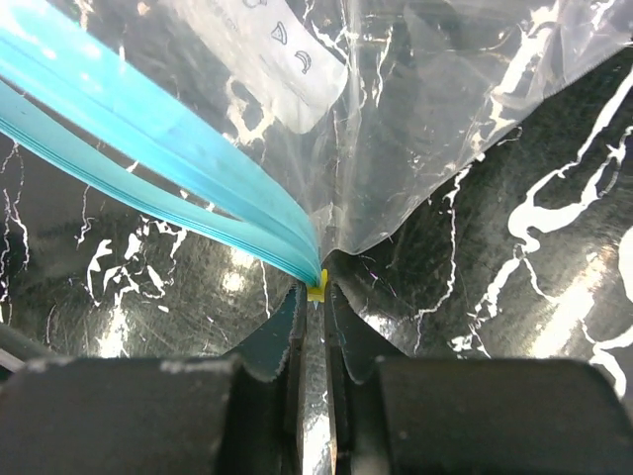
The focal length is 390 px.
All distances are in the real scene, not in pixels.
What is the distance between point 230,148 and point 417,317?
111 millimetres

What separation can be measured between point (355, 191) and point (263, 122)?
5.0 cm

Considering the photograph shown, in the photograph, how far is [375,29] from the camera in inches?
5.86

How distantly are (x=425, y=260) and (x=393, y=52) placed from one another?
0.084 metres

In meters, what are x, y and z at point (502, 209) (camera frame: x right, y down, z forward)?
(0.072, -0.013, 0.151)

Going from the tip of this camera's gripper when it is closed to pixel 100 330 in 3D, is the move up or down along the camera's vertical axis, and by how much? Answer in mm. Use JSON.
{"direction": "down", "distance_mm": 30}

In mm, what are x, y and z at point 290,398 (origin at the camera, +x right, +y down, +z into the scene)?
(-7, 34, 85)

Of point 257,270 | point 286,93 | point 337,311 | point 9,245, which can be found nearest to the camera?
point 337,311

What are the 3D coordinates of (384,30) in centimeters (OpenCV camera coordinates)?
(2.5, -8.2, 14.8)

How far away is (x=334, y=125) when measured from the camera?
0.160m

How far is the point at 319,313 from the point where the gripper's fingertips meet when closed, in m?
0.034

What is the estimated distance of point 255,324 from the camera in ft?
0.622

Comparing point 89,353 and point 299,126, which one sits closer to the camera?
point 299,126

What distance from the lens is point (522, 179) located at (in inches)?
5.80

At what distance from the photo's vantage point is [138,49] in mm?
174

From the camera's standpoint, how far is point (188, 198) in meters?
0.186

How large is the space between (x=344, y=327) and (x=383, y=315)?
0.077 metres

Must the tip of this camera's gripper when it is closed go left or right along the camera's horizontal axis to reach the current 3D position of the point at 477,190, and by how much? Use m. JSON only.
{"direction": "right", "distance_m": 0.064}

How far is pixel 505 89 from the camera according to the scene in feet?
0.467

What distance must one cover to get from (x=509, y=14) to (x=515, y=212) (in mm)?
72

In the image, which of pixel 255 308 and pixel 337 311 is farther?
pixel 255 308

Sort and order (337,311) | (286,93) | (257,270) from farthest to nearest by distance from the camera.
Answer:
(257,270) → (286,93) → (337,311)

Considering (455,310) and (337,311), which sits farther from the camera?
(455,310)

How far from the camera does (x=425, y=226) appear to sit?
16.0 cm

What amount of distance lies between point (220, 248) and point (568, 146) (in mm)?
151

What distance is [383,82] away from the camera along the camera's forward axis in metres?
0.152

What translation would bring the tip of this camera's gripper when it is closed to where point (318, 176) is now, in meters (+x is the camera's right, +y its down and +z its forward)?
(0.001, -0.047, 0.017)
